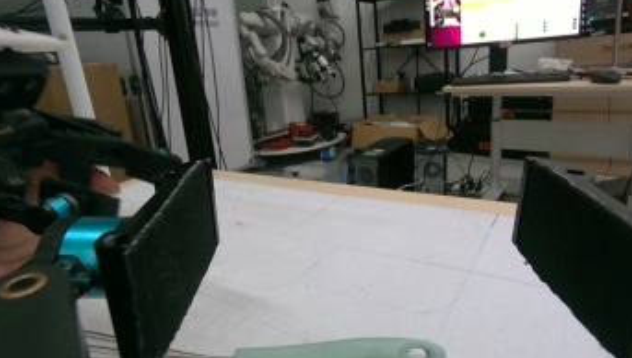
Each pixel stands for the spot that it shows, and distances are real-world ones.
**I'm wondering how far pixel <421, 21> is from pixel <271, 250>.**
321.9 centimetres

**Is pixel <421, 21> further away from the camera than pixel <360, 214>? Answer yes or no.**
yes

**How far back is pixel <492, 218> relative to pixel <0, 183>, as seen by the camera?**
23.2 centimetres

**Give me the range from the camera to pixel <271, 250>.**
42.0 centimetres

